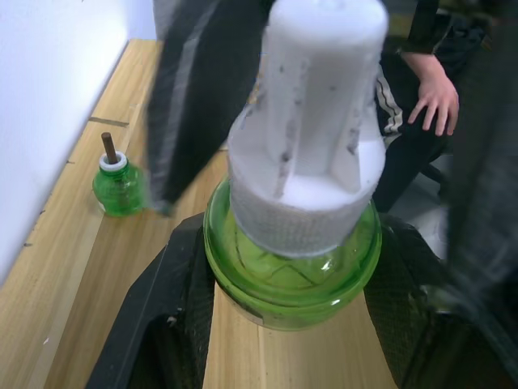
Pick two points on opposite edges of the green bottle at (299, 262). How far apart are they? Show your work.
Actual size ≈ 3.7 cm
Edge pixels: (206, 247), (370, 274)
Apparent size = √((370 − 206)² + (274 − 247)²) = 166 px
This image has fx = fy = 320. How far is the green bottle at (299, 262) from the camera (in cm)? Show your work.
Distance = focal length × actual size / apparent size = 320 × 3.7 / 166 = 7.1 cm
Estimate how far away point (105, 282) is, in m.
0.263
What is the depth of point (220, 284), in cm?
7.0
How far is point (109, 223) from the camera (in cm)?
30.2
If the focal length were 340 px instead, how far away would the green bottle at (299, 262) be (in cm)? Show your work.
Distance = focal length × actual size / apparent size = 340 × 3.7 / 166 = 7.6 cm
